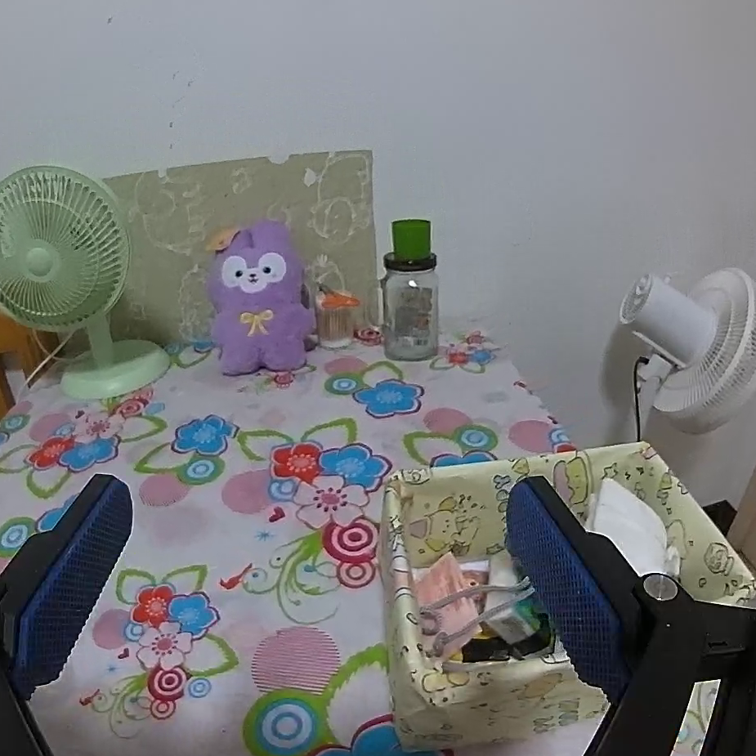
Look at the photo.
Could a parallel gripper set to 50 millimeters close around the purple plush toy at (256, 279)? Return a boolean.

false

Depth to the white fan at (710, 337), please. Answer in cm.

62.0 centimeters

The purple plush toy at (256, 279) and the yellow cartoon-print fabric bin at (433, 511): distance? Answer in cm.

45.1 centimeters

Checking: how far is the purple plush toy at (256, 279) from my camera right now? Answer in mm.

686 millimeters

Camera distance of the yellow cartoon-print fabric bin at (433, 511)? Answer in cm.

31.4 centimeters

